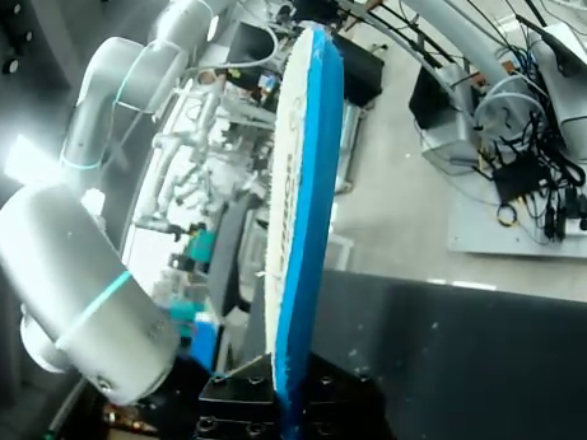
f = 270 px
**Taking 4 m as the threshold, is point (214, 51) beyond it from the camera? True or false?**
true

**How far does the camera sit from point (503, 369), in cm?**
roughly 14.6 cm

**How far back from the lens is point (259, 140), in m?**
roughly 3.915 m

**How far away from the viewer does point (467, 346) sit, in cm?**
roughly 18.9 cm

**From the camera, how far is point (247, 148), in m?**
roughly 3.903 m

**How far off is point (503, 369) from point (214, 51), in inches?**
roughly 255.4 in

